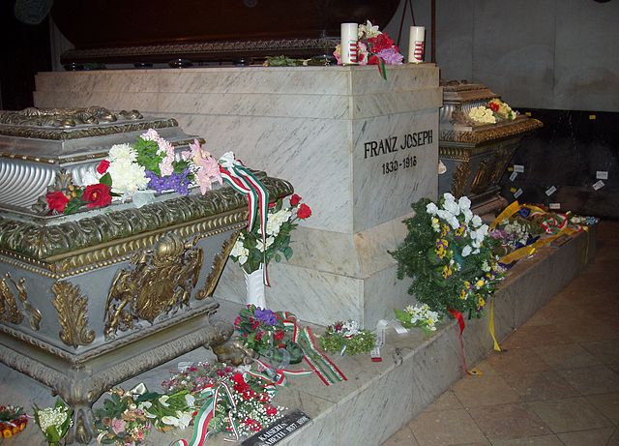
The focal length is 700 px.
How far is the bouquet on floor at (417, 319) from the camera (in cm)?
415.2
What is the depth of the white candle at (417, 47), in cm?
461.3
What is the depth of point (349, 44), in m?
4.082
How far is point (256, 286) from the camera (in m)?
4.254
